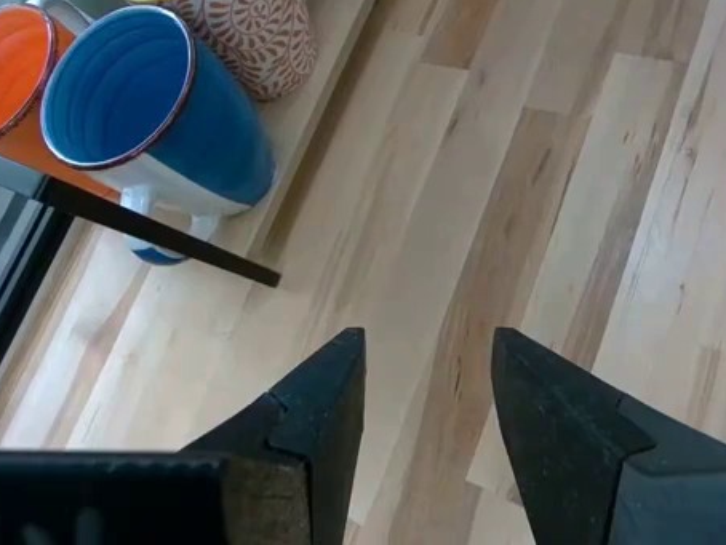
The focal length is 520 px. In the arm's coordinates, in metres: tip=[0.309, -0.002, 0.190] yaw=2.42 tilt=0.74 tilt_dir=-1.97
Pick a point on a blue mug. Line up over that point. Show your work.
Blue mug: pixel (149, 114)
Where the gripper would land: (510, 411)
Gap right in the image ≈ -0.170 m
Gap up in the image ≈ 0.150 m
Image right, in the arm's axes = (cos(yaw), sin(yaw)) = (cos(2.42), sin(2.42)) = (-0.751, 0.661)
Image up, in the arm's axes = (-sin(yaw), cos(yaw)) = (-0.661, -0.751)
Move = gap right * image right + gap up * image up = -0.170 * (-0.751, 0.661) + 0.150 * (-0.661, -0.751) = (0.029, -0.225) m
New position = tip + move = (0.309, -0.002) + (0.029, -0.225) = (0.338, -0.227) m
Length of the move = sqrt(0.029^2 + (-0.225)^2) = 0.227 m
Lined up already (within 0.02 m)? 0.227 >= 0.02, so no
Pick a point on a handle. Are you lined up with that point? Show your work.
Handle: pixel (138, 195)
Where the gripper would land: (510, 411)
Gap right in the image ≈ -0.159 m
Gap up in the image ≈ 0.096 m
Image right, in the arm's axes = (cos(yaw), sin(yaw)) = (cos(2.42), sin(2.42)) = (-0.751, 0.661)
Image up, in the arm's axes = (-sin(yaw), cos(yaw)) = (-0.661, -0.751)
Move = gap right * image right + gap up * image up = -0.159 * (-0.751, 0.661) + 0.096 * (-0.661, -0.751) = (0.056, -0.177) m
New position = tip + move = (0.309, -0.002) + (0.056, -0.177) = (0.365, -0.179) m
Length of the move = sqrt(0.056^2 + (-0.177)^2) = 0.186 m
Lined up (within 0.02 m)? 0.186 >= 0.02, so no
